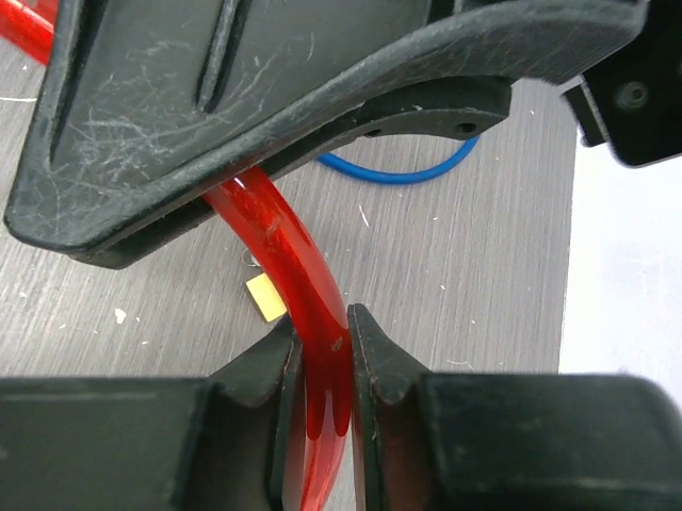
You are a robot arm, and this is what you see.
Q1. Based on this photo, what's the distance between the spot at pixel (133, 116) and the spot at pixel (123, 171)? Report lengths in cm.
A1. Looks like 1.0 cm.

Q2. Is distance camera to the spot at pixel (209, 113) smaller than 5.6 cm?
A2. no

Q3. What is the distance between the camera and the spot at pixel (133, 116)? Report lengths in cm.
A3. It's about 6.9 cm away.

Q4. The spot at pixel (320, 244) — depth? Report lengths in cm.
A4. It's about 40.3 cm away.

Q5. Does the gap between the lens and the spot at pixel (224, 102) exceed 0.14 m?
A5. no

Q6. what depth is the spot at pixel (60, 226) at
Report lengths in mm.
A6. That's 66 mm.

